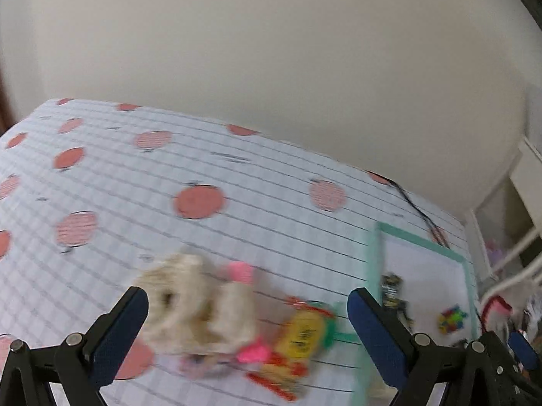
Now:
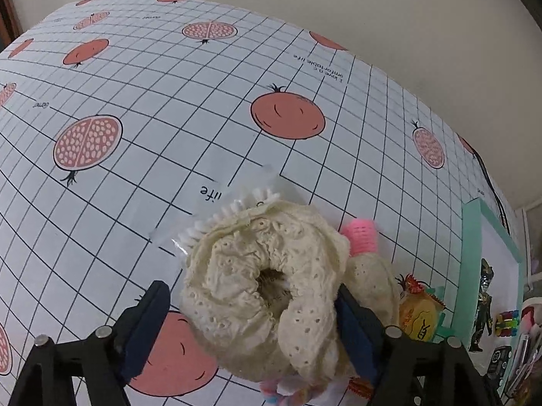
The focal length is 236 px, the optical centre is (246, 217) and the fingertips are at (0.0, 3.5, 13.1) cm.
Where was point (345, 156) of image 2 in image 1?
[239, 223]
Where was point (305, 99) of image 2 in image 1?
[213, 188]
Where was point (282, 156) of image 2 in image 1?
[191, 231]
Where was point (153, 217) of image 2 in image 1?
[118, 273]
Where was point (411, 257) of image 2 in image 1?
[297, 283]
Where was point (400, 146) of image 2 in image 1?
[292, 203]
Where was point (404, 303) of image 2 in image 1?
[288, 316]
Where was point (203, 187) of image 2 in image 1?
[144, 255]
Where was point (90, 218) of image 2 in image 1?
[81, 276]
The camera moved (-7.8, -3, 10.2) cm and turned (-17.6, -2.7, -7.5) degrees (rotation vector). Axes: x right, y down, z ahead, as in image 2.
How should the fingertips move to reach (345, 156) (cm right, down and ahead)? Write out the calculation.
In image 1: (239, 223)
Lens distortion: too large to triangulate
Depth ≈ 19.0 cm
Right of the camera ≈ 8.8 cm
Down from the camera ≈ -5.3 cm
Offset = (right, down, depth) − fingertips = (8.8, -5.3, 19.0) − (0.0, 3.5, 13.1) = (8.8, -8.8, 5.9) cm
Would closing now pinch that exact spot? no
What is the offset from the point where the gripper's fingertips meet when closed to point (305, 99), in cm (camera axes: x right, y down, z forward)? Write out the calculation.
In image 1: (213, 188)
Lens distortion: too large to triangulate
Depth ≈ 20.5 cm
Right of the camera ≈ 5.8 cm
Down from the camera ≈ -11.5 cm
Offset = (right, down, depth) − fingertips = (5.8, -11.5, 20.5) − (0.0, 3.5, 13.1) = (5.8, -15.0, 7.4) cm
Would closing now pinch that exact spot? no
